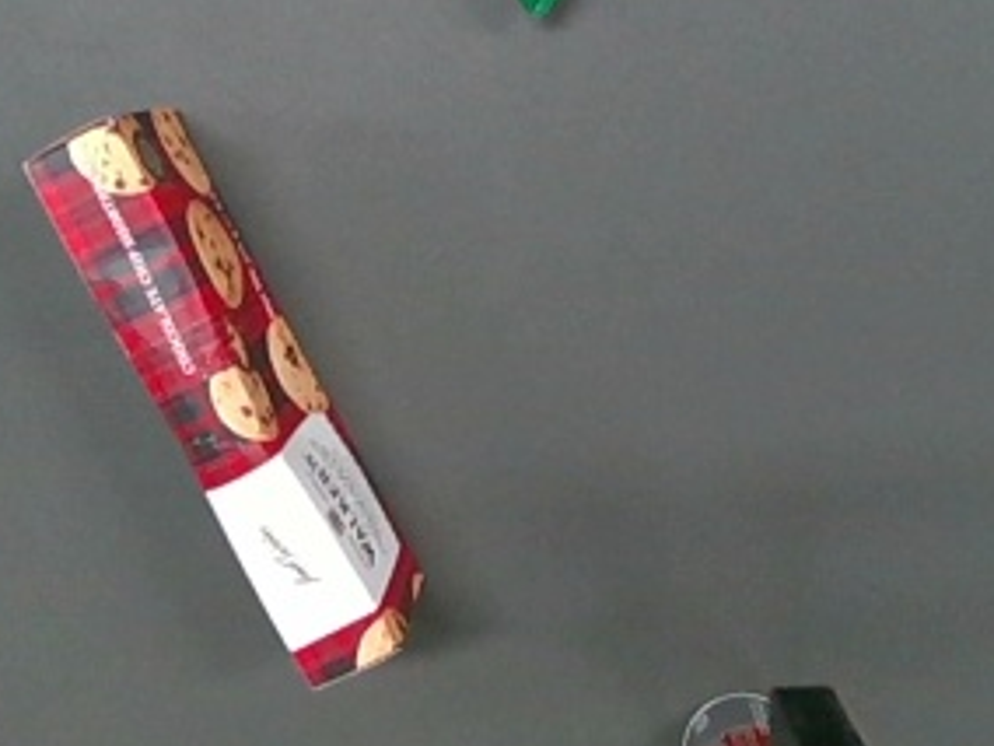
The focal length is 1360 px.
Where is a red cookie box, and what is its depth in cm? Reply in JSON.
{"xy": [127, 190], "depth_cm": 51.8}
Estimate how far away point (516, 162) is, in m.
0.59
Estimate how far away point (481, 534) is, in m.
0.61
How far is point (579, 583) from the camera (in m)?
0.61
